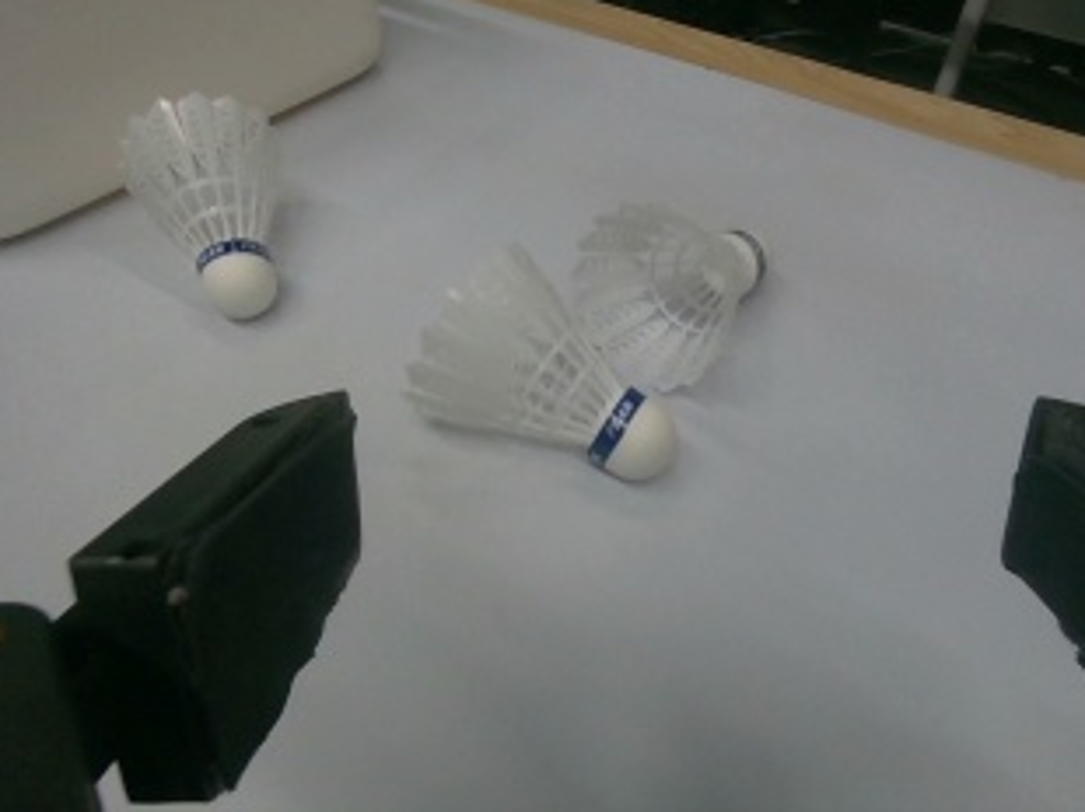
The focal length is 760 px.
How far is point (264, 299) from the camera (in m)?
0.28
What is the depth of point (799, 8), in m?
2.07
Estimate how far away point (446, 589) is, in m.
0.22
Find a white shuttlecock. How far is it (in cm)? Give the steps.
Position in the image: (201, 141)
Edge pixels: (201, 96), (201, 278)
Apparent size = 278 - 96 = 182 px
Physical size: about 6.9 cm
Distance from the camera = focal length * physical size / apparent size = 760 * 6.9 / 182 = 28.8 cm
